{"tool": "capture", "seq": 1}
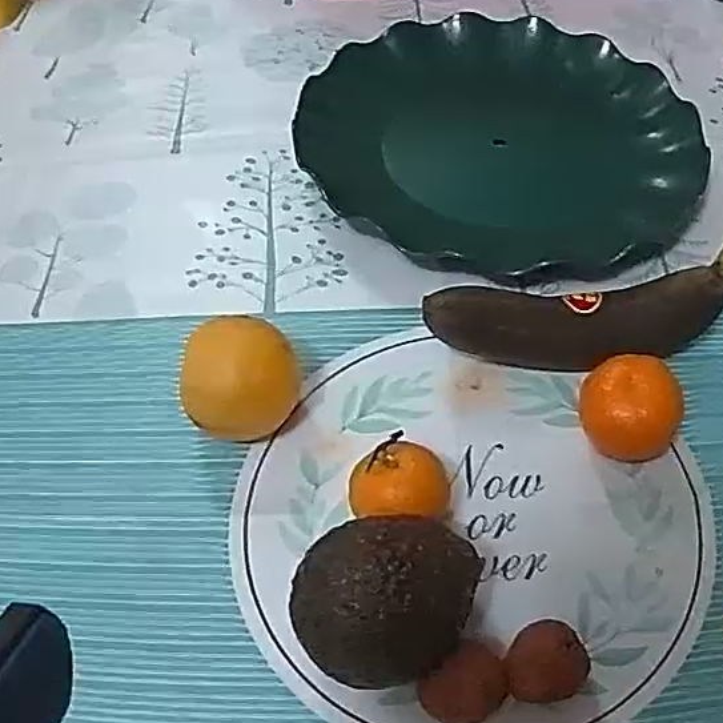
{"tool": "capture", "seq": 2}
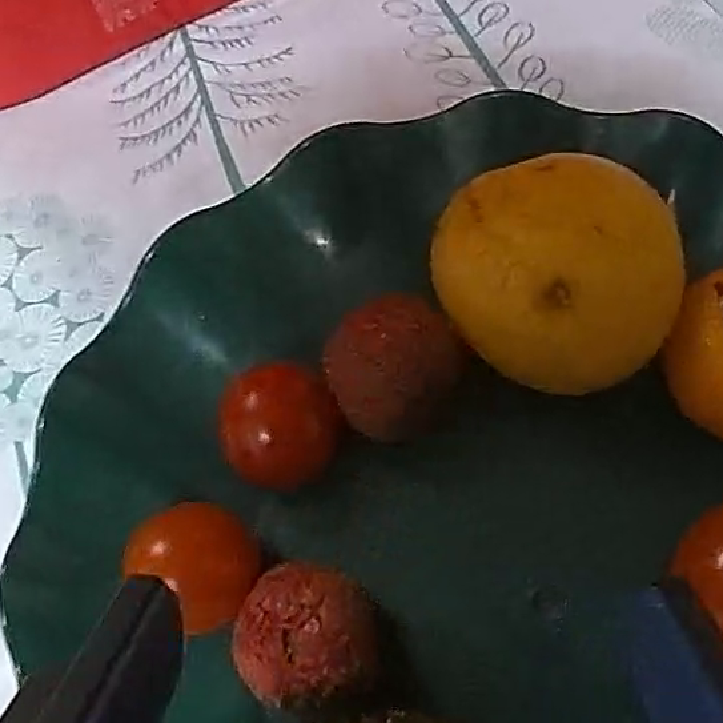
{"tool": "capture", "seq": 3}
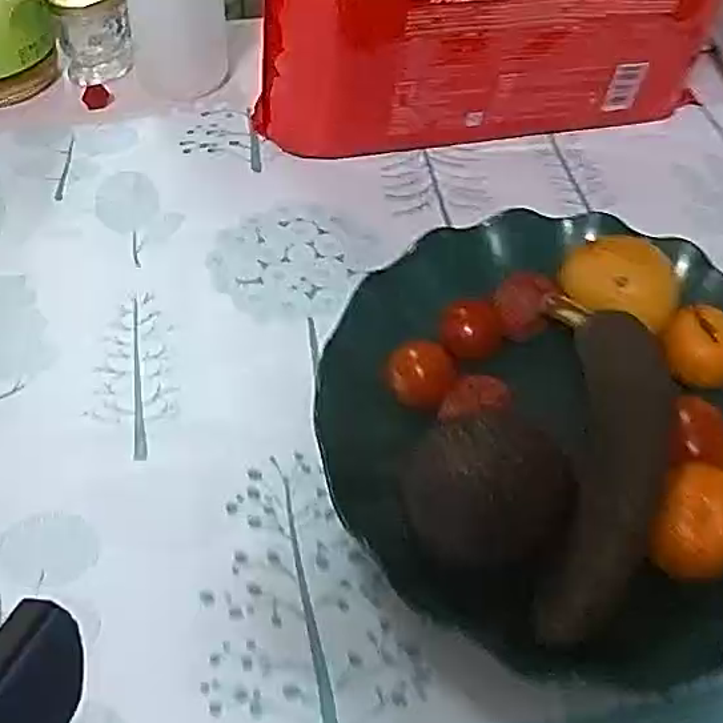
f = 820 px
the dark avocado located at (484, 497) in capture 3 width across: 61 mm
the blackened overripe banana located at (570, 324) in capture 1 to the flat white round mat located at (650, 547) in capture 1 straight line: 103 mm
